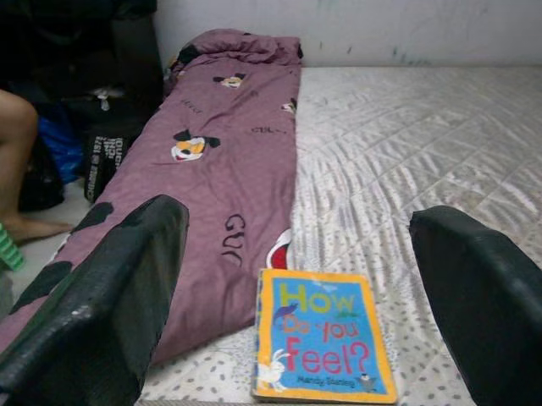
depth of the point at 421,112 - 105 cm
which farther the point at 358,342 vs the point at 401,243 - the point at 401,243
farther from camera (the point at 141,145 vs the point at 319,333) - the point at 141,145
the point at 232,120 depth from viewpoint - 97 cm
distance from the point at 401,243 to the point at 69,19 - 107 cm
Distance (the point at 141,145, the point at 421,112) - 82 cm
